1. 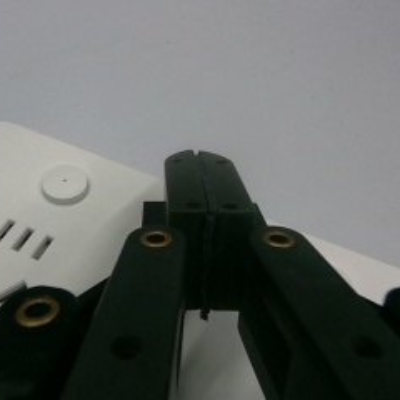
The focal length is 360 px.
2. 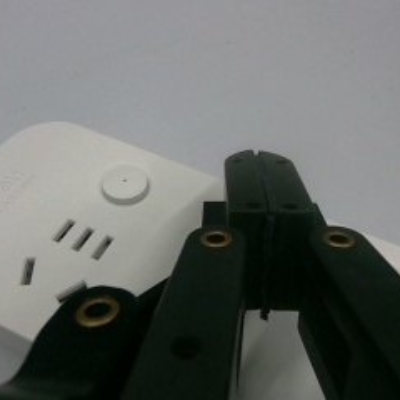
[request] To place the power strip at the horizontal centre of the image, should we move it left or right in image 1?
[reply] right
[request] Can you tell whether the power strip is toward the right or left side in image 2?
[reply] left
